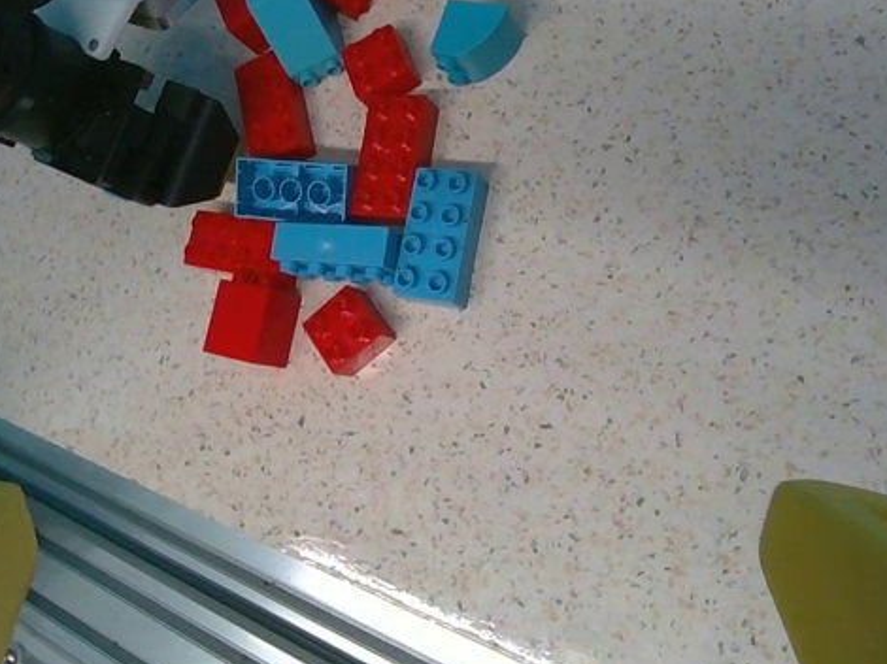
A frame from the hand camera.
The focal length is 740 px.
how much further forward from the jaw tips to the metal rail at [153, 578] 8.1 inches.
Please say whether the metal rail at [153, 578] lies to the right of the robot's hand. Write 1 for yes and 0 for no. 0
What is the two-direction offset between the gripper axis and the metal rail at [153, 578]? Left: 5.0 inches, then down: 10.3 inches.
